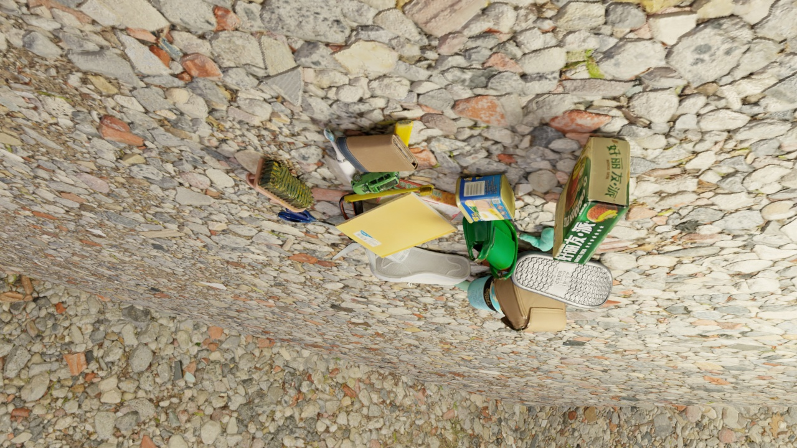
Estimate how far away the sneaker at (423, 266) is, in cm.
139.0
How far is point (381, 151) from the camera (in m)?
0.918
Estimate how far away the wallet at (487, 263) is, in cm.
130.4
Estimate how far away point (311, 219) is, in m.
1.313
